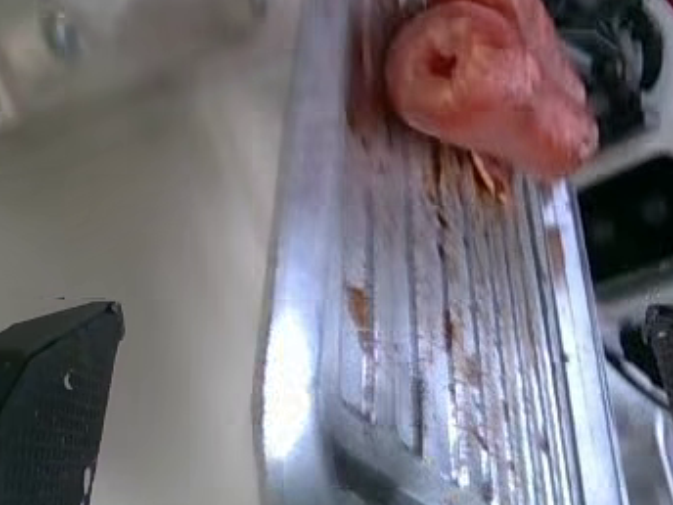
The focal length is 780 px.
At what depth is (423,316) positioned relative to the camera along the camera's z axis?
0.13 metres

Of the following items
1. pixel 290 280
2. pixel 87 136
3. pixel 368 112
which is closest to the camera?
pixel 290 280

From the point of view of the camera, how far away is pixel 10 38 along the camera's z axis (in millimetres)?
191

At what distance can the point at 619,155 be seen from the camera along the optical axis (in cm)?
25.5

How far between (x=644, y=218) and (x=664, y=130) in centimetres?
3.0

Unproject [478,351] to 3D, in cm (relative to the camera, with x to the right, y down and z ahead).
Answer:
(2.6, 1.8, 14.2)

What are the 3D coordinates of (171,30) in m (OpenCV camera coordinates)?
(-0.056, -0.075, 0.259)

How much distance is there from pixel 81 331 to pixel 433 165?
0.09 meters

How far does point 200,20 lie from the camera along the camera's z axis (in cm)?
27.9

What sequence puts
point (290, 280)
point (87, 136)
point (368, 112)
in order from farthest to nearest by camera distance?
point (87, 136) → point (368, 112) → point (290, 280)

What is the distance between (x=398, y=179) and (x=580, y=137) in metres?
0.05

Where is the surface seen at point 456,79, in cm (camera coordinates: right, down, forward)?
(2.2, -3.1, 14.0)

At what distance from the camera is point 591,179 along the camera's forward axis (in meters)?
0.26

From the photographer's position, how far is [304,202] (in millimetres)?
91

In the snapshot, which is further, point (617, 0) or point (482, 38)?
point (617, 0)

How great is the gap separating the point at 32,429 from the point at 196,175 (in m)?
0.18

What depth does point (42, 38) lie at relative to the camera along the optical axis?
20.0 centimetres

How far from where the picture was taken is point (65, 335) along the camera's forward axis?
3.24 inches

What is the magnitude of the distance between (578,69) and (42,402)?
21.1 centimetres

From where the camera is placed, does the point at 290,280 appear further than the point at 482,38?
No

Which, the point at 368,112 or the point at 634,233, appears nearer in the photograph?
the point at 368,112

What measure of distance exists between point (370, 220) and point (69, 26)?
132 millimetres

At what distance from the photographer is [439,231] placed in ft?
0.48
